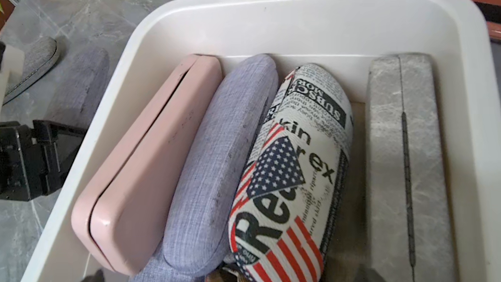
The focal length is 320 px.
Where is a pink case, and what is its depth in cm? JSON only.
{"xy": [121, 209], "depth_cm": 18.2}
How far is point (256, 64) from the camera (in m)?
0.25
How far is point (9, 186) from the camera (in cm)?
29.2
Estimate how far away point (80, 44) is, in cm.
58.4
